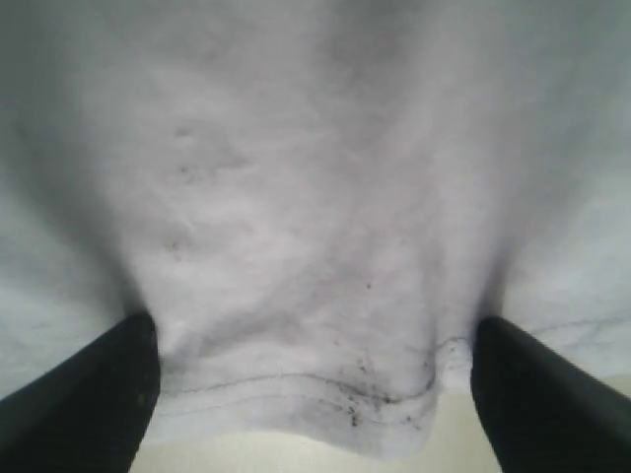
### From fingertips to the white short-sleeved cotton T-shirt seen at 296,176, what's the distance?
4.7 cm

